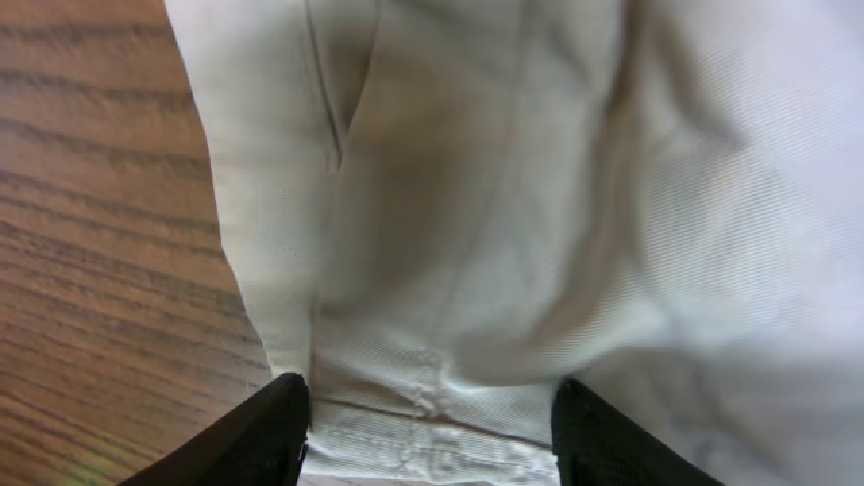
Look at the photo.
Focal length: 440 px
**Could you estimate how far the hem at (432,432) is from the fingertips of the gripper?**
1.1 cm

